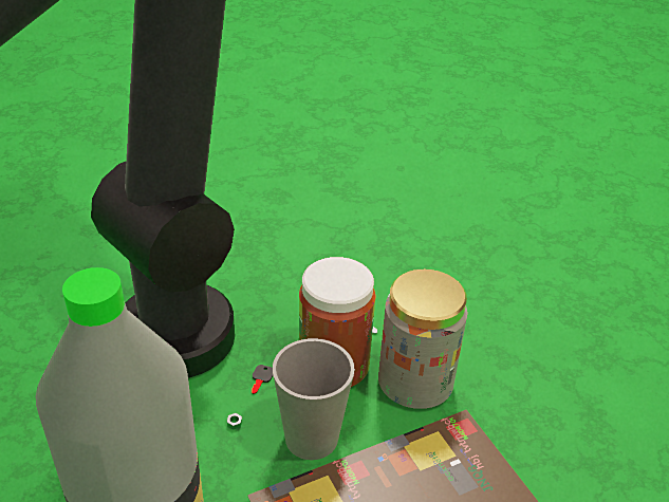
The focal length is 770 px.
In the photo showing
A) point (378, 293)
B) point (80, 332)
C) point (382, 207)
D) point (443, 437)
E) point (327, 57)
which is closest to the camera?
point (80, 332)

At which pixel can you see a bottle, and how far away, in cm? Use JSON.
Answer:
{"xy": [118, 411], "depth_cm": 42.8}

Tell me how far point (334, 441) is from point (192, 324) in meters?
0.19

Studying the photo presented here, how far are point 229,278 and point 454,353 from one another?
303 millimetres

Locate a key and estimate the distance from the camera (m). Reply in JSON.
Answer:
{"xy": [261, 376], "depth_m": 0.777}

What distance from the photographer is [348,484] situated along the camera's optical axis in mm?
669

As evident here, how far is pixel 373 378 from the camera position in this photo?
0.78 m

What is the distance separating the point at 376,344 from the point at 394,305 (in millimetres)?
138

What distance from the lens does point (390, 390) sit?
29.50 inches

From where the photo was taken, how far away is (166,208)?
26.28 inches

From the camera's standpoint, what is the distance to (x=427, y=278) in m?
0.72

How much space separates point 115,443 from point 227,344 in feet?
1.18

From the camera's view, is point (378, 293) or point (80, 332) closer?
point (80, 332)

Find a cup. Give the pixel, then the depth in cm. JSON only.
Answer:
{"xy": [312, 377], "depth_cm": 71.1}

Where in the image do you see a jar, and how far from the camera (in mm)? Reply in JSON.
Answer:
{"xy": [422, 338], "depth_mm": 689}

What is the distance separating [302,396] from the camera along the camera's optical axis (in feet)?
2.09

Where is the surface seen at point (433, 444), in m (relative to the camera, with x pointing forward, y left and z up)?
(0.706, -0.091, -0.178)

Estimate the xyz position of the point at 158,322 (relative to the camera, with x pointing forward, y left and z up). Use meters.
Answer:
(0.756, 0.173, -0.070)

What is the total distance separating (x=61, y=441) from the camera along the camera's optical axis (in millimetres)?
435

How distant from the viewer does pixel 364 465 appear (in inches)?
26.99

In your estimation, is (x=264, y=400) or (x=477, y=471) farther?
(x=264, y=400)
